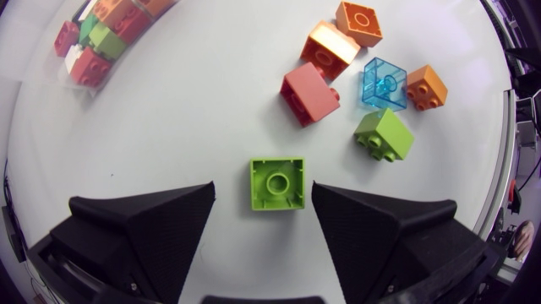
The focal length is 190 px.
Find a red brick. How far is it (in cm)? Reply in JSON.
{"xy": [308, 93], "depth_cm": 10.2}
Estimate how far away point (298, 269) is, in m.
0.127
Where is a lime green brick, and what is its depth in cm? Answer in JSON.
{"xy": [276, 183], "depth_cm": 11.9}
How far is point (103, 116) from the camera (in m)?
0.134
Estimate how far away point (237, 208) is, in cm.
13.0
